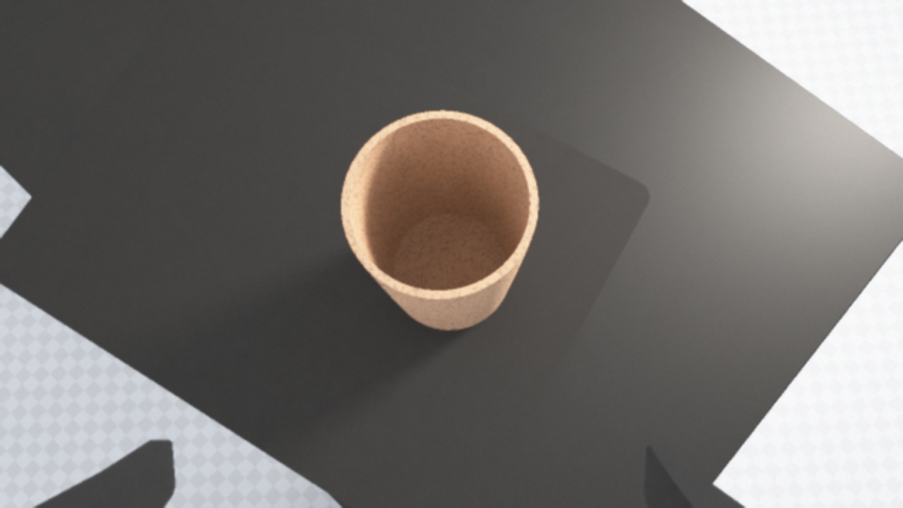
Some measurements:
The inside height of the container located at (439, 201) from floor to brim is 18 cm.
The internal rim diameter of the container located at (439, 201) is 11 cm.
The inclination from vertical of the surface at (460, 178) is 2 degrees.
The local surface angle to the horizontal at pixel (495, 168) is 88 degrees.
